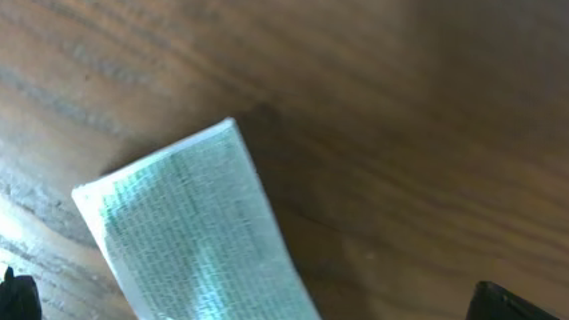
[request] How far does the white-green box at <184, 224> sit from the spot at <315, 164>, in centimetres? Leave out the unit.
[reply] 5.6
[request] Work out how far the white-green box at <184, 224> is from the camera's viewpoint. Measure in centimetres. Leave out the unit.
[reply] 11.9
[request] i need the depth for the spot at <315, 164>
Measure in centimetres. Leave out the unit.
[reply] 15.6
[request] Tell me how far it is between the spot at <537, 48> and the spot at <442, 175>. Measure in centimetres. Leave out the unit.
[reply] 6.0
